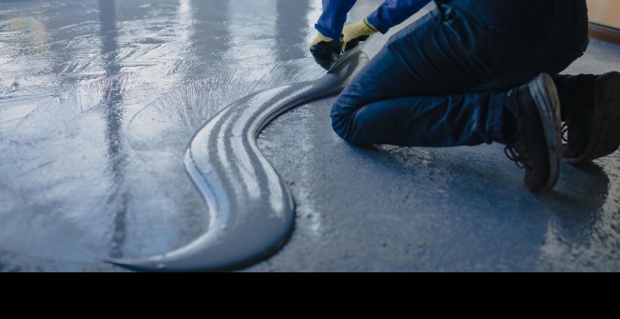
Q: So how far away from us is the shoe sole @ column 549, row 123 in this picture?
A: 1.68 meters
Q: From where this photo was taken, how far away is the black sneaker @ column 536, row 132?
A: 1.71 meters
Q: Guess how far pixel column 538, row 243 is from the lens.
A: 1.60 meters
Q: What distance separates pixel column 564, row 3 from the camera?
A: 1.73 meters
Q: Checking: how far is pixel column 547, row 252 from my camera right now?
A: 1.57 meters
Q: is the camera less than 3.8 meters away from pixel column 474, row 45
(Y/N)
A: Y
